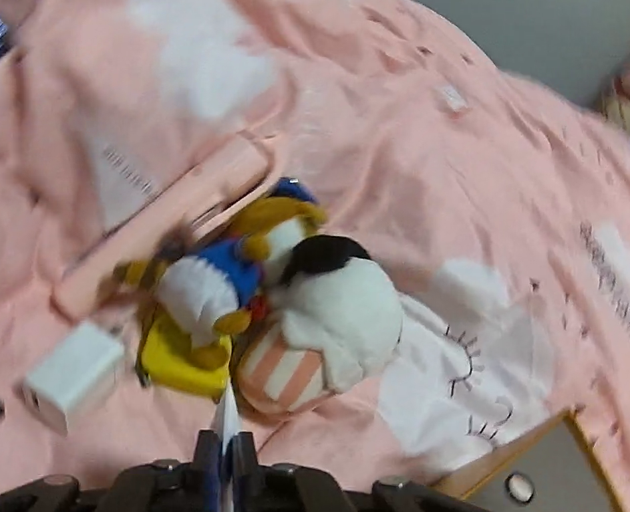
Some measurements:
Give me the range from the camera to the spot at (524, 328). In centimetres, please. The camera is 38 cm from the spot at (524, 328).
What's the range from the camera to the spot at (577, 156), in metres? Around 0.62 m.
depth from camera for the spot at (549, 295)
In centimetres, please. Close to 39 cm.
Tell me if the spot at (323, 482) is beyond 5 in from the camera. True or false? false
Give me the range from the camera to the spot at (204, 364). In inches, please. Close to 11 in.
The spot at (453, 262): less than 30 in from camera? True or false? true
